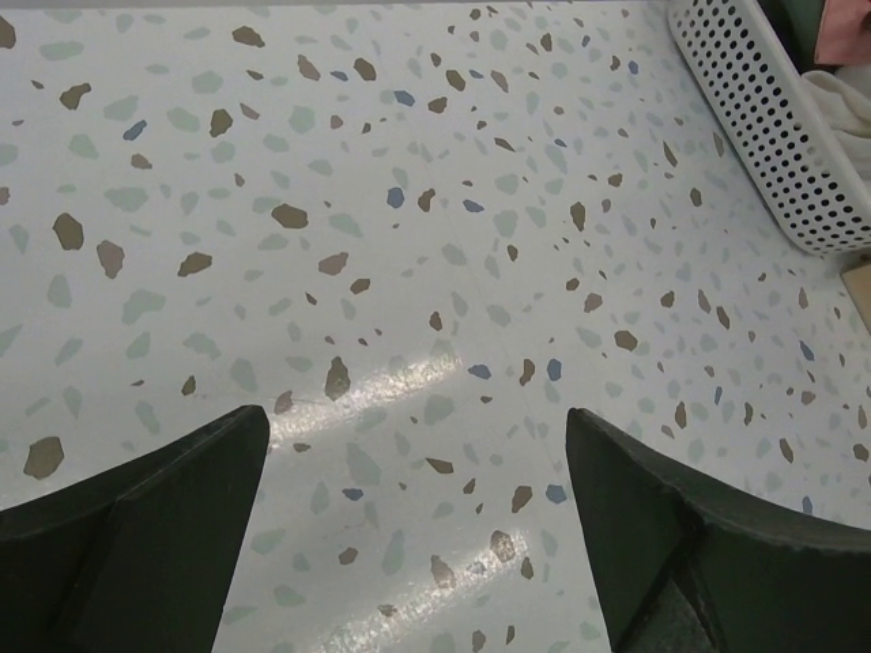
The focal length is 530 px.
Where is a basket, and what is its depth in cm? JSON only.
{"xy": [814, 193], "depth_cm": 45.6}
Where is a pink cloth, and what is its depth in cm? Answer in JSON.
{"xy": [845, 37], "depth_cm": 41.0}
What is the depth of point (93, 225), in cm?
27.3
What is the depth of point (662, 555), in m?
0.09
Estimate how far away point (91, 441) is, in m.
0.25
